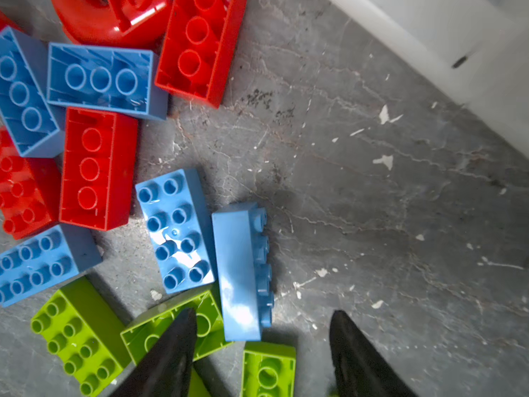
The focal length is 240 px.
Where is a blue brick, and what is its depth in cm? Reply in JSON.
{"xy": [60, 253], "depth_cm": 14.9}
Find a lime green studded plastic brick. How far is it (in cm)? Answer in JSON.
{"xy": [76, 322], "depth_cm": 15.0}
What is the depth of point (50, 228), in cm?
14.8
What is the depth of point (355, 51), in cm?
13.6
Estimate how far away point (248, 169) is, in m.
0.148
